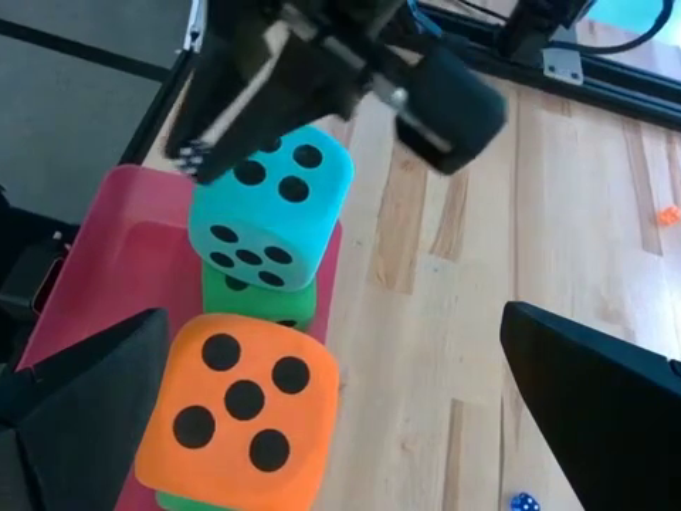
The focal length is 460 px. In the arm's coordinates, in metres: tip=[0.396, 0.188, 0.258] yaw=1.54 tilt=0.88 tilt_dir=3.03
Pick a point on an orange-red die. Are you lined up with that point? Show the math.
Orange-red die: at (241, 405)
Where the gripper would land if it went straight down: (304, 415)
Offset right in the picture: about -0.026 m
Offset up in the picture: about 0.003 m
Picture right, in the arm's axes = (cos(yaw), sin(yaw)) = (cos(1.54), sin(1.54)) = (0.031, 1.000)
Picture up, in the arm's axes = (-sin(yaw), cos(yaw)) = (-1.000, 0.031)
Move = offset right * picture right + offset up * picture up = -0.026 * (0.031, 1.000) + 0.003 * (-1.000, 0.031) = (-0.004, -0.026) m
Target = tip + move = (0.396, 0.188) + (-0.004, -0.026) = (0.392, 0.162) m
Length of the move = sqrt((-0.004)^2 + (-0.026)^2) = 0.026 m
Lined up (within 0.02 m)? 0.026 >= 0.02, so no
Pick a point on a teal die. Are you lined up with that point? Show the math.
Teal die: at (274, 213)
Where the gripper would land if it went straight down: (304, 415)
Offset right in the picture: about -0.016 m
Offset up in the picture: about 0.102 m
Picture right, in the arm's axes = (cos(yaw), sin(yaw)) = (cos(1.54), sin(1.54)) = (0.031, 1.000)
Picture up, in the arm's axes = (-sin(yaw), cos(yaw)) = (-1.000, 0.031)
Move = offset right * picture right + offset up * picture up = -0.016 * (0.031, 1.000) + 0.102 * (-1.000, 0.031) = (-0.102, -0.013) m
Target = tip + move = (0.396, 0.188) + (-0.102, -0.013) = (0.294, 0.175) m
Length of the move = sqrt((-0.102)^2 + (-0.013)^2) = 0.103 m
Lined up (within 0.02 m)? 0.103 >= 0.02, so no
